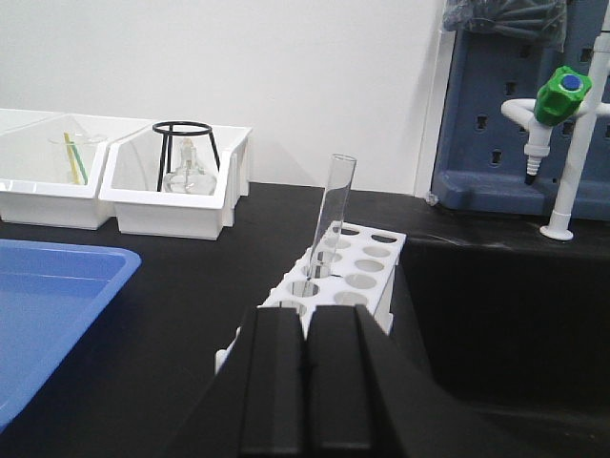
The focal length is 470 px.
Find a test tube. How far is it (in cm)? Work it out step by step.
Position in the image: (331, 215)
Edges: (318, 276), (344, 155)
Apparent span = √((344 − 318)² + (276 − 155)²) = 124 px
Actual span ≈ 9.0 cm
Depth = focal length × actual span ÷ apparent span = 470 × 9.0 ÷ 124 = 34.1 cm
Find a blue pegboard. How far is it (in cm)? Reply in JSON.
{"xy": [479, 167], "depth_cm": 80.1}
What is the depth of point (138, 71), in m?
0.808
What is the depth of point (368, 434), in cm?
7.5
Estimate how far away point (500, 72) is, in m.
0.747
